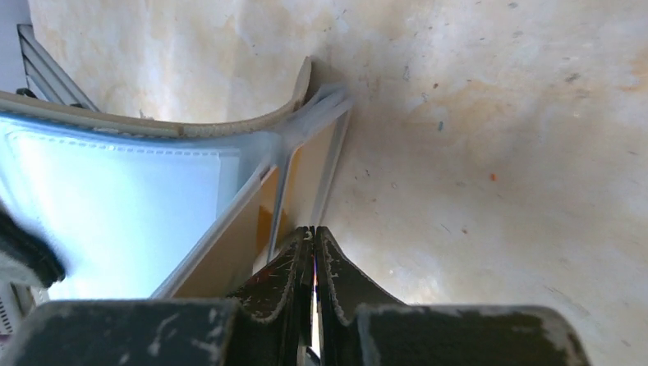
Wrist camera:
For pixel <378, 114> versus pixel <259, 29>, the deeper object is pixel <259, 29>.
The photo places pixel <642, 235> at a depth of ten centimetres.
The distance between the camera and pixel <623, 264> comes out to eleven centimetres.
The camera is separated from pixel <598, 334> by twelve centimetres.
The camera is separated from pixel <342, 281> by nine centimetres.
